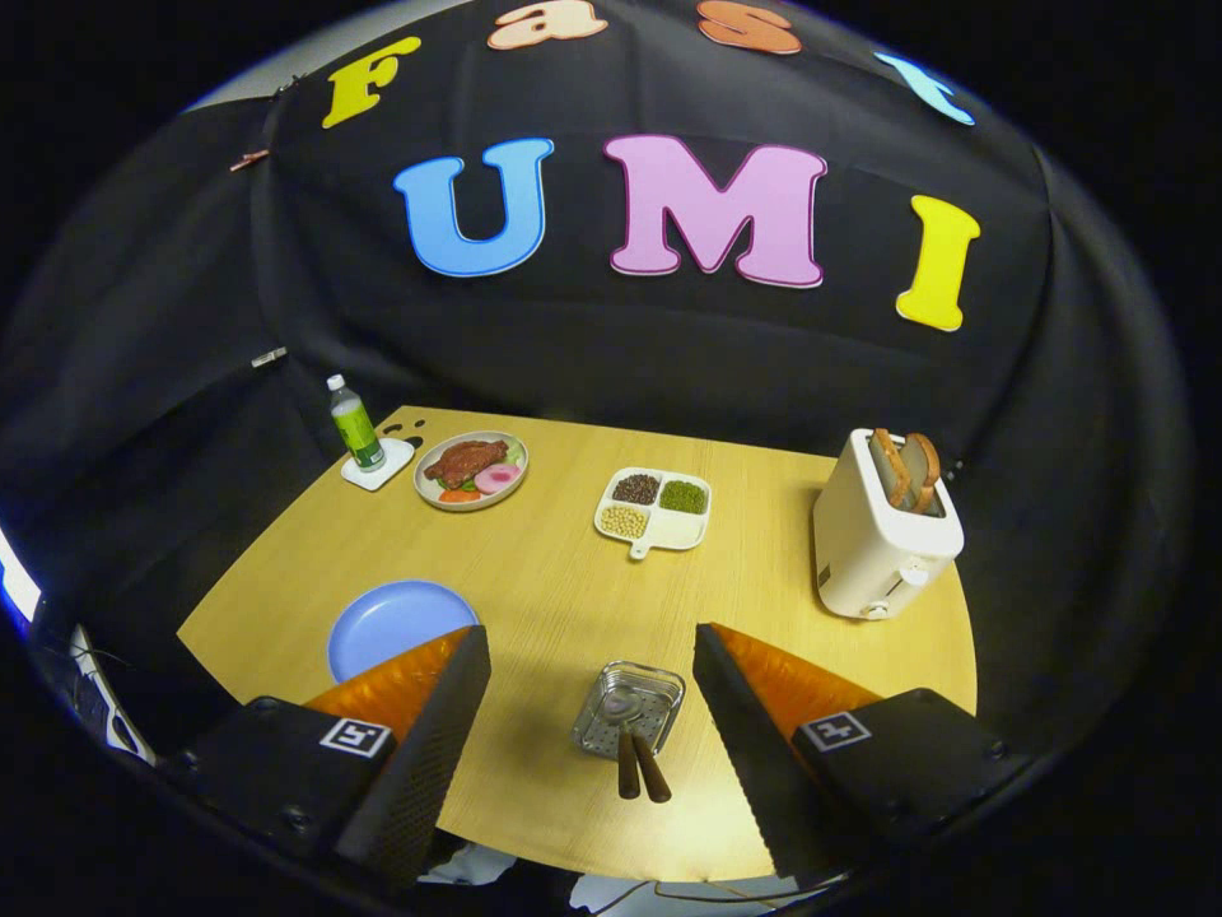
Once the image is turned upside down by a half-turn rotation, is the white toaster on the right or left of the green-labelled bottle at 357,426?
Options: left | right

left

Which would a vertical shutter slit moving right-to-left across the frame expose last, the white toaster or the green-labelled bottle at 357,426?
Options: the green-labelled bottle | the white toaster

the green-labelled bottle

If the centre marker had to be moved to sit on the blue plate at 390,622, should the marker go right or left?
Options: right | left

left

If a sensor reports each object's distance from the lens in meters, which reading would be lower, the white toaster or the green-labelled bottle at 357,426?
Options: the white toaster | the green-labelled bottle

the white toaster

